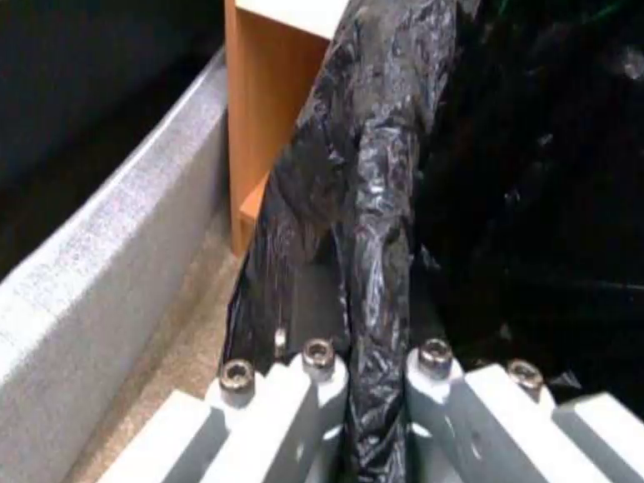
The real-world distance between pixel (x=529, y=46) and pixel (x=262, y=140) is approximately 411 mm.
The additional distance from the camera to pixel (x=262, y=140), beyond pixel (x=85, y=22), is 224 mm.
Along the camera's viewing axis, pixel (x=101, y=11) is 332 mm out.
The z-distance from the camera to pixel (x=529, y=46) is 172 mm.
